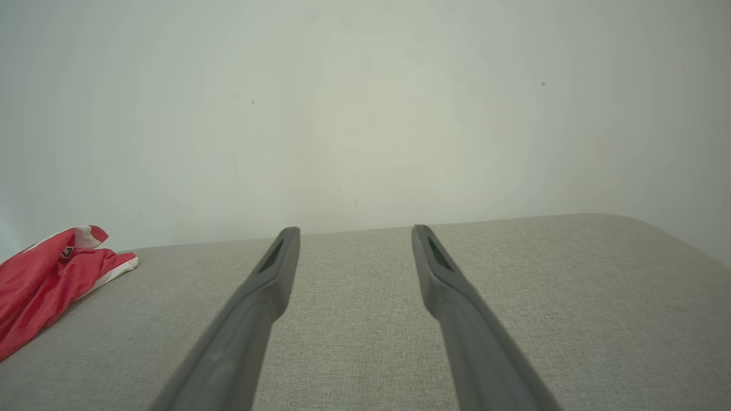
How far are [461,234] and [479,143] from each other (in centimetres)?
24.5

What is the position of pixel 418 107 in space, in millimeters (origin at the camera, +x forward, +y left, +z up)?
(562, -105, 241)

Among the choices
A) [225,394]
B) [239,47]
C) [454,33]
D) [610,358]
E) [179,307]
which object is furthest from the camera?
[239,47]

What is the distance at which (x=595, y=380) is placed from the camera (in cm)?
20.3

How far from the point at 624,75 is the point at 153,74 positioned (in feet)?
3.13

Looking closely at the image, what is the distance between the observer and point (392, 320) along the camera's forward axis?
28.2 centimetres

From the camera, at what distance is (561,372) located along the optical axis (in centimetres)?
21.3

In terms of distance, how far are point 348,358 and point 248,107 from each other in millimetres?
572

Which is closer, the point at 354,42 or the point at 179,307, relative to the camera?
the point at 179,307

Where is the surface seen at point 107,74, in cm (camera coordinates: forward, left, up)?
(61.8, 59.6, 35.1)

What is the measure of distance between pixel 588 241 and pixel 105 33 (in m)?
1.00

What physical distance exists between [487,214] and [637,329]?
0.41 m

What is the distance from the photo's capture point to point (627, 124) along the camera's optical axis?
1.706 feet

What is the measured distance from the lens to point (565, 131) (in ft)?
1.78

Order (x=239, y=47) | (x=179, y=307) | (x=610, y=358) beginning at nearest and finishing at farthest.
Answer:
(x=610, y=358), (x=179, y=307), (x=239, y=47)

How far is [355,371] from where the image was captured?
237mm

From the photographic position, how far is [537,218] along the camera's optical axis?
0.46 metres

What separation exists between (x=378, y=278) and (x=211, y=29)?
607 millimetres

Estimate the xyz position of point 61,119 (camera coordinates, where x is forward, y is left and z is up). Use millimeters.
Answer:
(679, 780, 275)

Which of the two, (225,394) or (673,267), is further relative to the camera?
(673,267)

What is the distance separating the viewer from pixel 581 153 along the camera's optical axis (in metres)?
0.55

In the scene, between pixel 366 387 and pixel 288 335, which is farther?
pixel 288 335

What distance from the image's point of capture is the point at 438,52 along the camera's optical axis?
52.2 cm
